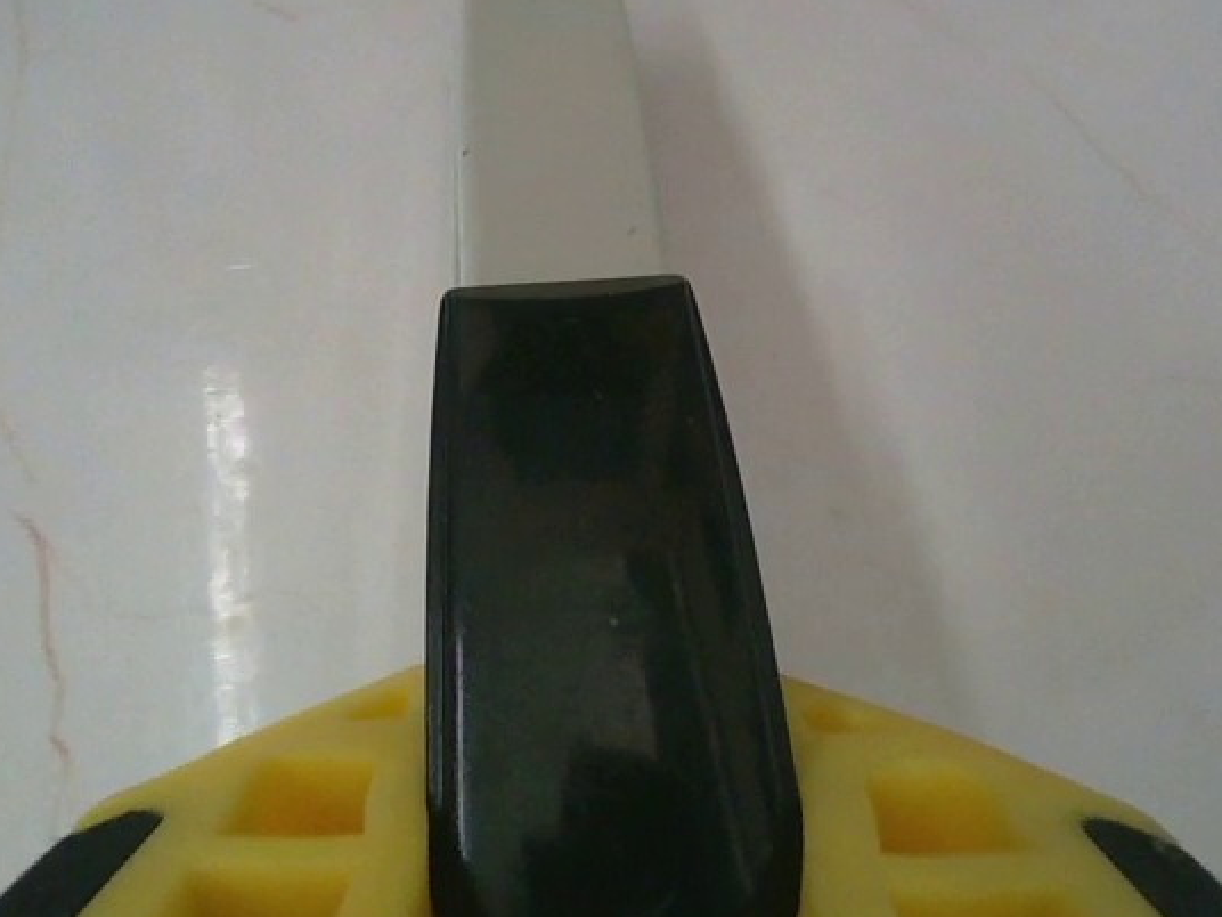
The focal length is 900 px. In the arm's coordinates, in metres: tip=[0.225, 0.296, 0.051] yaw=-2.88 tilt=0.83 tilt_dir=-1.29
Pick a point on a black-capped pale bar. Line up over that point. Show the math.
Black-capped pale bar: at (589, 468)
Where the gripper would land: (617, 717)
Error right in the image ≈ -0.002 m
Error up in the image ≈ 0.020 m
Image right, in the arm's axes = (cos(yaw), sin(yaw)) = (cos(-2.88), sin(-2.88)) = (-0.966, -0.259)
Image up, in the arm's axes = (-sin(yaw), cos(yaw)) = (0.259, -0.966)
Move = error right · image right + error up · image up = -0.002 · (-0.966, -0.259) + 0.020 · (0.259, -0.966) = (0.007, -0.019) m
Target = tip + move = (0.225, 0.296) + (0.007, -0.019) = (0.232, 0.277) m
Distance to move = √(0.007² + (-0.019)²) = 0.02025 m
Lined up to begin with (within 0.02 m)? 0.02025 ≥ 0.02, so no
